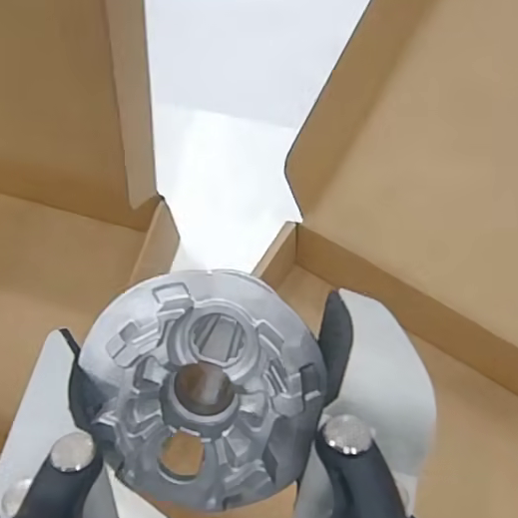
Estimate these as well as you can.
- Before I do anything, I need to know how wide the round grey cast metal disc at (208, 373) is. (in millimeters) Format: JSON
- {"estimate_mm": 55}
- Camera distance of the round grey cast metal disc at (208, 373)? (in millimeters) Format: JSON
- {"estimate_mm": 117}
